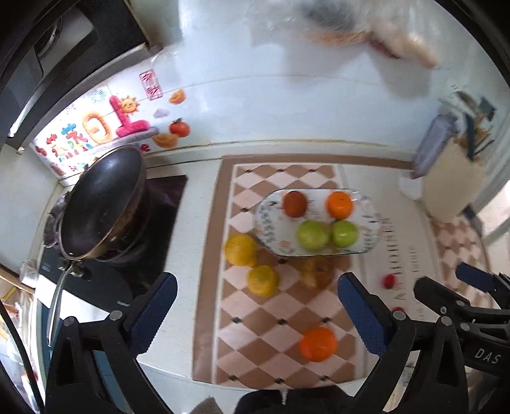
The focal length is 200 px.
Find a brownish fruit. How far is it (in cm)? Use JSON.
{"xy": [295, 203], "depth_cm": 38.4}
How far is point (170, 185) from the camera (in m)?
0.51
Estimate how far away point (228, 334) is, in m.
0.32
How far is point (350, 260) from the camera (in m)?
0.37
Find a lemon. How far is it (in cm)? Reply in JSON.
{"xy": [263, 279], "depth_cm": 31.6}
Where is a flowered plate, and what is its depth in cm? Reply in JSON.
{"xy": [275, 229], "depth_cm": 41.1}
